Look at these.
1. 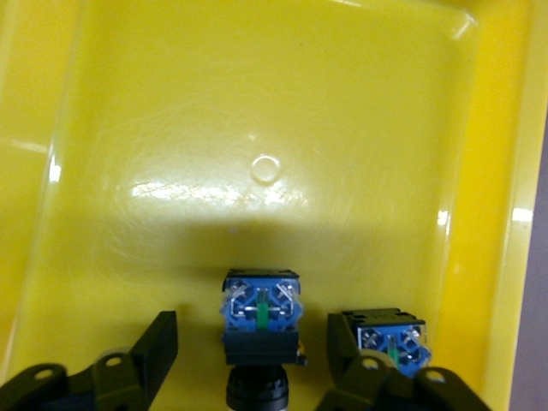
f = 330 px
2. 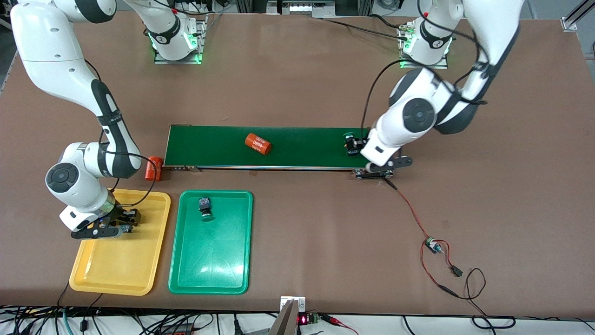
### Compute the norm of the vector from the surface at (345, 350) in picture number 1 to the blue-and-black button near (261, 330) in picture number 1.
4.1 cm

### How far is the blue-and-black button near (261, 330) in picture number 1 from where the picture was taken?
14.6 cm

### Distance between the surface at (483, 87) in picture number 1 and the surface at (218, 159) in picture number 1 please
15.3 cm

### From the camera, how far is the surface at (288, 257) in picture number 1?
17.7 cm

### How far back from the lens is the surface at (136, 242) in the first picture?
16.9 cm

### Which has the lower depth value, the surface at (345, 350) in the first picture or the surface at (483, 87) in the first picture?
the surface at (345, 350) in the first picture

